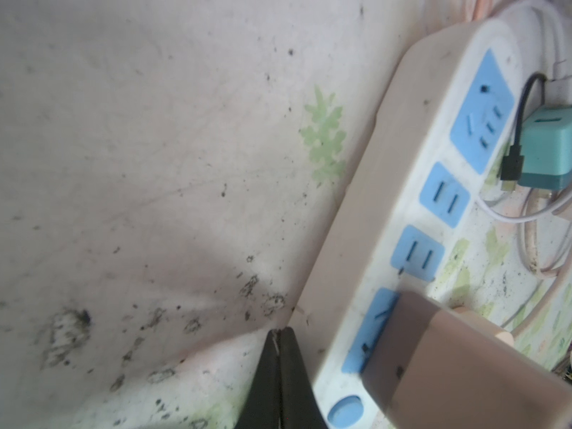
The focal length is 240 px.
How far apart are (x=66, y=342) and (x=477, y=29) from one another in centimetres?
16.4

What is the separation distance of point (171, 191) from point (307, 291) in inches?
2.52

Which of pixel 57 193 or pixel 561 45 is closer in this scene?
pixel 57 193

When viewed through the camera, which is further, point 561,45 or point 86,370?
point 561,45

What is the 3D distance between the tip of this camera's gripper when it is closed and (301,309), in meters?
0.015

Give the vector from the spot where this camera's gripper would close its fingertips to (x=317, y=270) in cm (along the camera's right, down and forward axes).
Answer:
(1.5, -2.6, 0.6)

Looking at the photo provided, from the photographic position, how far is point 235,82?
2.99 inches

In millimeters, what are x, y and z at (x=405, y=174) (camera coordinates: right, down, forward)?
(41, -13, 84)

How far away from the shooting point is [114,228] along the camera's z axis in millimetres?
71

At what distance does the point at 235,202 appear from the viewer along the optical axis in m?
0.086

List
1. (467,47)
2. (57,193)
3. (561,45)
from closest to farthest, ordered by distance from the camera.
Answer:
(57,193) → (467,47) → (561,45)

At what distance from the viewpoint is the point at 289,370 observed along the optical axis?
0.072 m

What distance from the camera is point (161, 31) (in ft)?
0.209

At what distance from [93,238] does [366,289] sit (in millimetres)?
88

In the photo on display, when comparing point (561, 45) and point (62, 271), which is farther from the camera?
point (561, 45)

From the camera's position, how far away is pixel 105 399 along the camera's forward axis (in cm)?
8.2

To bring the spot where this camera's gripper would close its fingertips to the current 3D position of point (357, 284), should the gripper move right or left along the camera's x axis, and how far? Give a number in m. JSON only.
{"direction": "right", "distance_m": 0.028}

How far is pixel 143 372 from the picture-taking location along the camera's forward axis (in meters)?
0.085

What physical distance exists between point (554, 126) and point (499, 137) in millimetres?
93

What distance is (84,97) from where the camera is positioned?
0.060 m

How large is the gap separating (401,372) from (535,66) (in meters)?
0.205

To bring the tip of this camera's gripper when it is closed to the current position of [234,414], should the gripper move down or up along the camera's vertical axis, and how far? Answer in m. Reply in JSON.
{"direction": "down", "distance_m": 0.036}

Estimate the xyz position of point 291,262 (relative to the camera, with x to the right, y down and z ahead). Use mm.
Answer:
(2, 19, 103)

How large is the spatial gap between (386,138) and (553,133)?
0.467 ft

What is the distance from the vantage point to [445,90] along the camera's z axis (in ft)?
0.271

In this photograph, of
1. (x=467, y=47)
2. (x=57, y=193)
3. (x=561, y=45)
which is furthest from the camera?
(x=561, y=45)

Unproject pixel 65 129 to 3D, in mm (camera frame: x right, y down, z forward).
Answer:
(-56, -20, 60)
